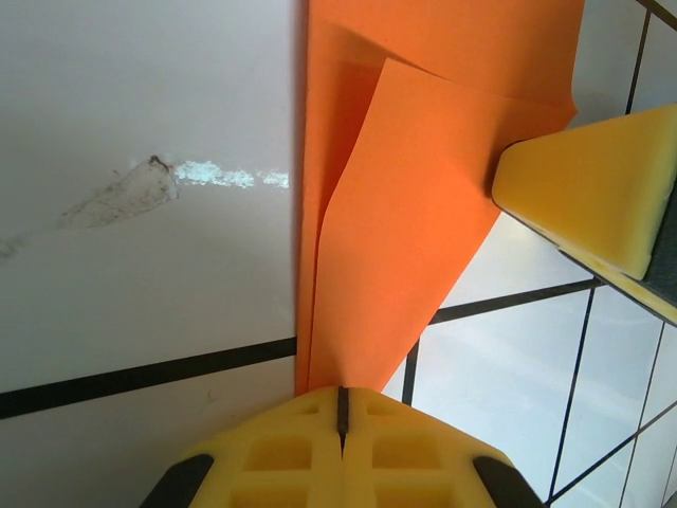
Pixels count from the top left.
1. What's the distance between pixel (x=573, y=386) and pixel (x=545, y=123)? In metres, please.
0.114 m or so.
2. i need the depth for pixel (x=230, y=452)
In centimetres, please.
It's about 6.5 cm away.
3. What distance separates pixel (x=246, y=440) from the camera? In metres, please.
That's 0.069 m.
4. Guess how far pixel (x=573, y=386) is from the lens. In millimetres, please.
Somewhere near 173 mm.
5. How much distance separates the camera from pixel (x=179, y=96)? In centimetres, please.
Its depth is about 6.3 cm.
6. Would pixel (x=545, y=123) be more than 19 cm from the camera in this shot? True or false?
False
